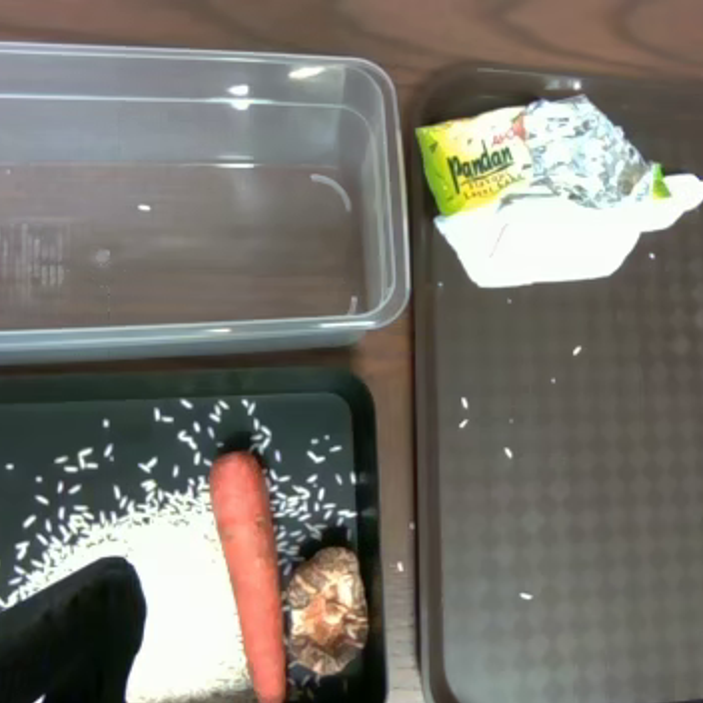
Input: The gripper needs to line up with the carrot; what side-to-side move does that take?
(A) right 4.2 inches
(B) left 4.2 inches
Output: (B) left 4.2 inches
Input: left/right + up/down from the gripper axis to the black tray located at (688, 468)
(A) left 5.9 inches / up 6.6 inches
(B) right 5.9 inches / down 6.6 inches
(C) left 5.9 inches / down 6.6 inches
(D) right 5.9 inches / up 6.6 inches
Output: (B) right 5.9 inches / down 6.6 inches
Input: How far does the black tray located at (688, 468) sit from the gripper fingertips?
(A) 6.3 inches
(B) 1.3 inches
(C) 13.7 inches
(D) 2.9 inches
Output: (C) 13.7 inches
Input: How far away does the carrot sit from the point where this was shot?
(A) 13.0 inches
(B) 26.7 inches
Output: (A) 13.0 inches
